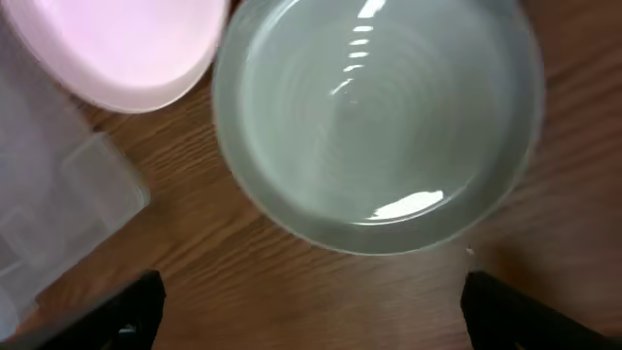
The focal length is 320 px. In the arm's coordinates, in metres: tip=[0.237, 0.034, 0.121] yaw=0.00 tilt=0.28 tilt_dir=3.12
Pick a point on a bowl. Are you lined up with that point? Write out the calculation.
Bowl: pixel (379, 92)
Spot straight below the gripper: (363, 148)
Error right in the image: about 0.007 m
Error up in the image: about 0.037 m
Image right, in the arm's axes = (cos(yaw), sin(yaw)) = (cos(0.00), sin(0.00)) = (1.000, 0.000)
Image up, in the arm's axes = (-sin(yaw), cos(yaw)) = (0.000, 1.000)
Move = error right * image right + error up * image up = 0.007 * (1.000, 0.000) + 0.037 * (0.000, 1.000) = (0.007, 0.037) m
Target = tip + move = (0.237, 0.034) + (0.007, 0.037) = (0.244, 0.071) m
Distance to move = sqrt(0.007^2 + 0.037^2) = 0.038 m
Lined up (within 0.02 m)? 0.038 >= 0.02, so no
